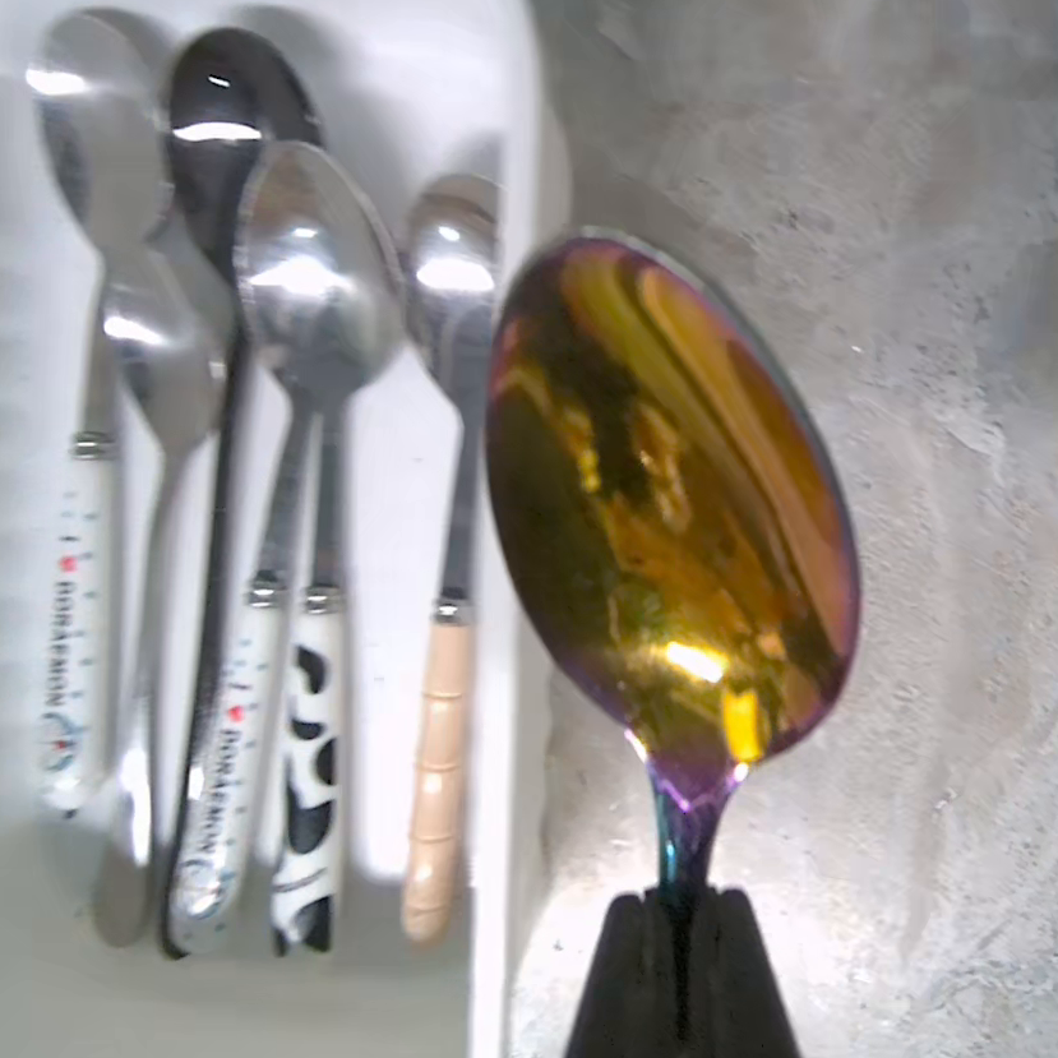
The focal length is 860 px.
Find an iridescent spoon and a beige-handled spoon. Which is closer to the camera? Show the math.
Iridescent spoon: pixel (665, 493), depth ≈ 8.8 cm
Beige-handled spoon: pixel (453, 253), depth ≈ 18.3 cm
Comparison: 8.8 < 18.3
Closer: iridescent spoon
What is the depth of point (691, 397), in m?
0.090
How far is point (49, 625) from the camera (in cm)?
22.0
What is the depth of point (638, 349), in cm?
9.0
